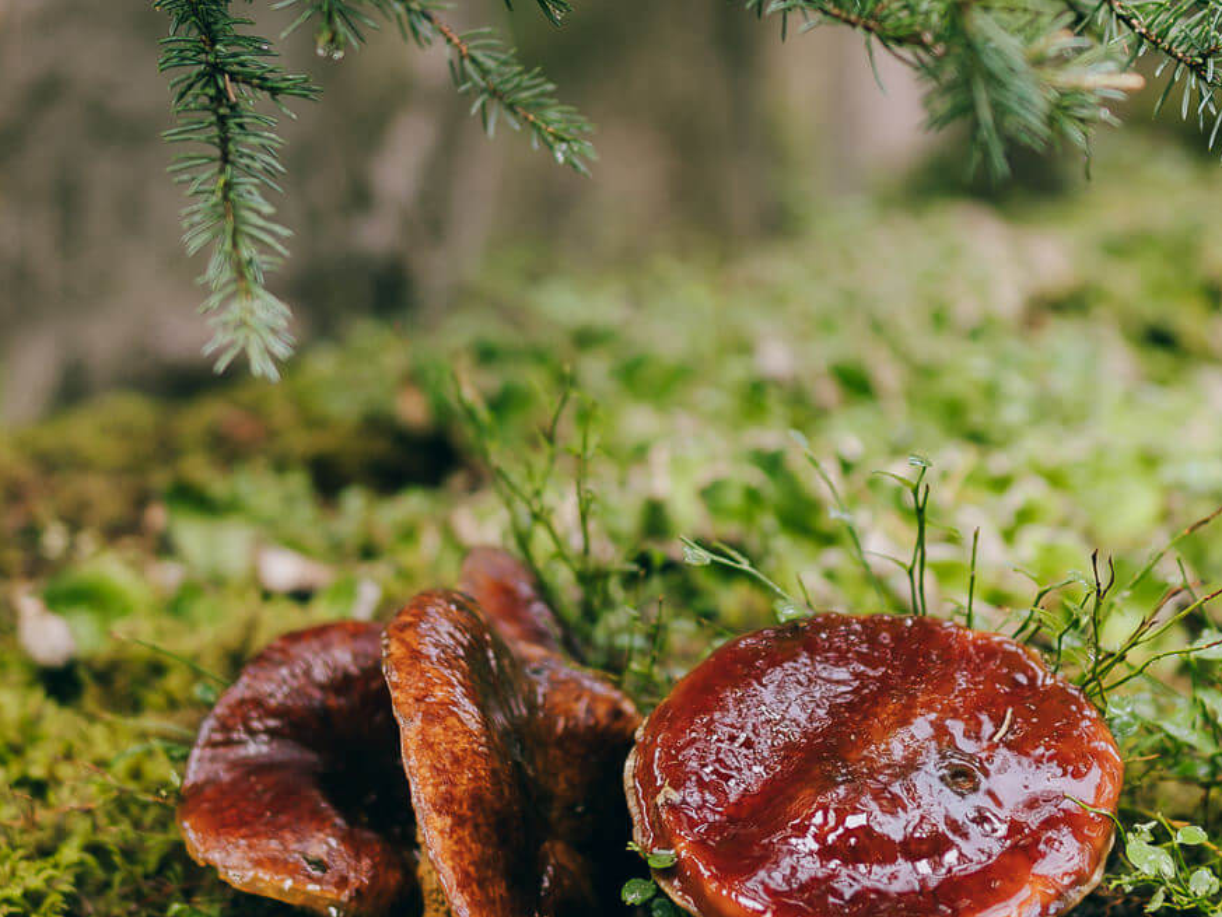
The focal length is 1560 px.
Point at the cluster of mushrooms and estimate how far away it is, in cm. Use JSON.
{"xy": [717, 783], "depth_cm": 23.9}
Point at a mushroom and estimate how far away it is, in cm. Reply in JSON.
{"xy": [876, 801], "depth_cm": 23.1}
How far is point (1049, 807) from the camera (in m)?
0.229
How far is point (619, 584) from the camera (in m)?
0.350
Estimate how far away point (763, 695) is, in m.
0.251
